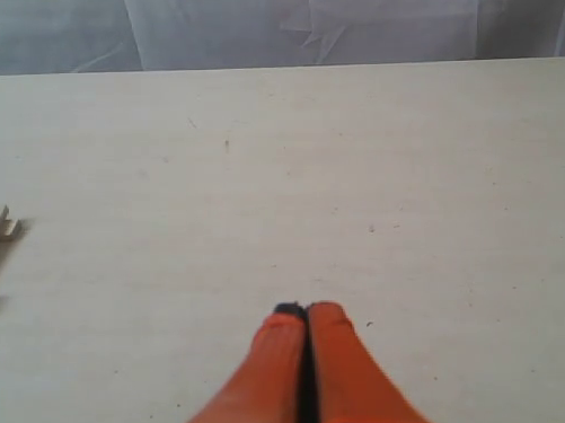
Calculate the distance from the spot at x=395, y=114 to the spot at x=168, y=211.
A: 5.2 centimeters B: 24.9 centimeters C: 11.4 centimeters
B: 24.9 centimeters
Calculate the distance from the spot at x=73, y=212 to the spot at x=388, y=85.
A: 35.3 centimeters B: 74.8 centimeters
A: 35.3 centimeters
Calculate the distance from the spot at x=25, y=182 to the spot at x=235, y=167.
A: 29.7 centimeters B: 49.0 centimeters C: 18.0 centimeters D: 80.9 centimeters
C: 18.0 centimeters
At what distance from the camera does the spot at x=40, y=164 appear?
A: 183.9 centimeters B: 97.6 centimeters C: 51.8 centimeters
C: 51.8 centimeters
Depth estimate for the spot at x=168, y=211, please.
A: 44.7 centimeters B: 22.2 centimeters
A: 44.7 centimeters
How far back from the lens is the spot at x=395, y=114?
A: 55.3 centimeters B: 28.1 centimeters
A: 55.3 centimeters
How far does the camera sit from the spot at x=25, y=182?
A: 13.4 centimeters B: 25.8 centimeters C: 7.0 centimeters D: 49.5 centimeters
D: 49.5 centimeters
